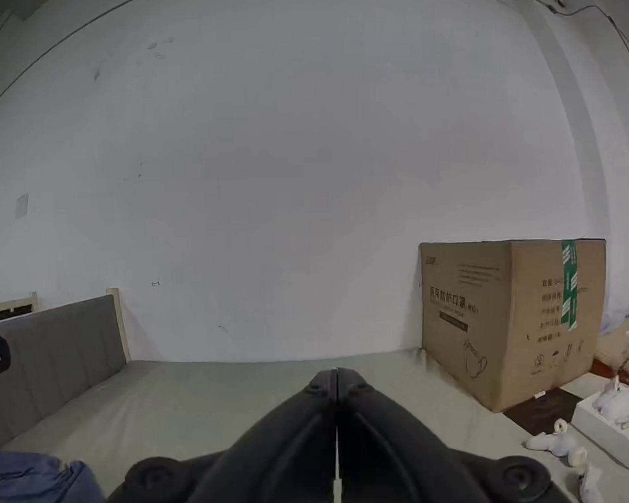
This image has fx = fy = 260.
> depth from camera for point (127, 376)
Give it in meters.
0.900
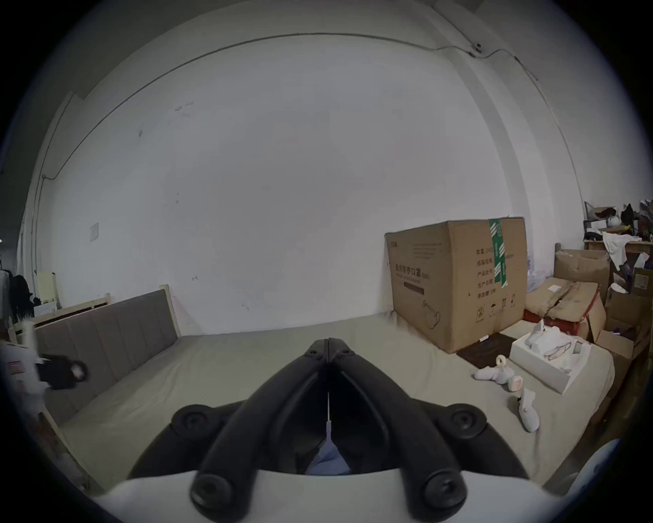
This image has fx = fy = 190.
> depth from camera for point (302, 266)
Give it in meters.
1.139
